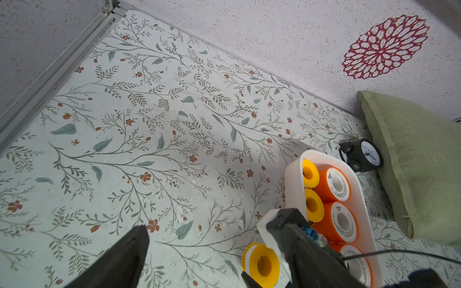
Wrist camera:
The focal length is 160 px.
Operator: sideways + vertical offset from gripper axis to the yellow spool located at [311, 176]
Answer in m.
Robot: 0.196 m right, then 0.128 m down
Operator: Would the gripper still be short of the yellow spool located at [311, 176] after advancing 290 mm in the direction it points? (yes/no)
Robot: no
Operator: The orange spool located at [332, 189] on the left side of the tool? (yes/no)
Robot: no
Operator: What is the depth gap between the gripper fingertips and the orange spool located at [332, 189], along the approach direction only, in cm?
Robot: 19.7 cm
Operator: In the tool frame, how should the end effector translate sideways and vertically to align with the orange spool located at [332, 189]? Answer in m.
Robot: 0.237 m right, then 0.147 m down
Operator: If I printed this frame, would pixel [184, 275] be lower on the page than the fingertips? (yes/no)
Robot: yes
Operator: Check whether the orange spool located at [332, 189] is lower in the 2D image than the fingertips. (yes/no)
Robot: no
